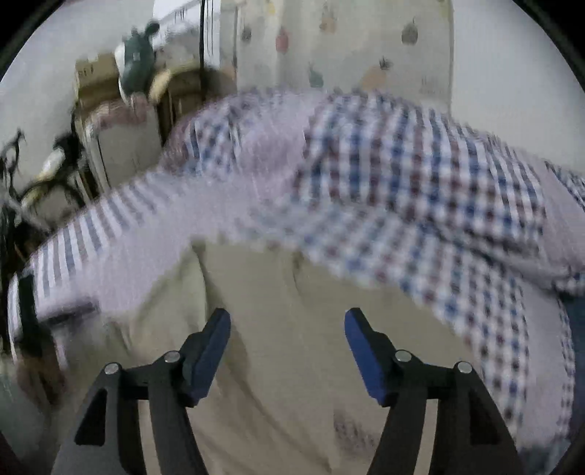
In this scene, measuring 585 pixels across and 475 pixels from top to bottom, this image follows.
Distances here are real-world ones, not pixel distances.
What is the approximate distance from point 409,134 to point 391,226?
22.6cm

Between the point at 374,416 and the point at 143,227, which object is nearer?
the point at 374,416

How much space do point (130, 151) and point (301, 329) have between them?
118.2cm

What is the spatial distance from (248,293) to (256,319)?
0.159 ft

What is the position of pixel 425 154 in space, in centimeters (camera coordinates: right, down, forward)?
(29.7, -21.7, 39.2)

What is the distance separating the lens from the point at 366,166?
0.457 m

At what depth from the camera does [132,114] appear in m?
0.753

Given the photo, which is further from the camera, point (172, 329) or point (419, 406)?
point (172, 329)

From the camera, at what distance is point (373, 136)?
42.3 cm

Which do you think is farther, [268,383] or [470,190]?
[470,190]

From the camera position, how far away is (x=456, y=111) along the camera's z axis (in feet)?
1.823

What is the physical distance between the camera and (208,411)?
220 mm

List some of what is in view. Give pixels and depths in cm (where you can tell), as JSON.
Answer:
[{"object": "checked sheet", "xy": [402, 175], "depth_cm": 43.1}, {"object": "pale lilac band", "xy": [146, 234]}]

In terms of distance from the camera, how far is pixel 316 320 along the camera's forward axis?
0.318 meters

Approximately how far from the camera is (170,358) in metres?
0.070

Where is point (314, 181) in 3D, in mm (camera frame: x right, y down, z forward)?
(63, -177, 529)

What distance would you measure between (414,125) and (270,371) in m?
0.600

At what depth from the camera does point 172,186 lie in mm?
615
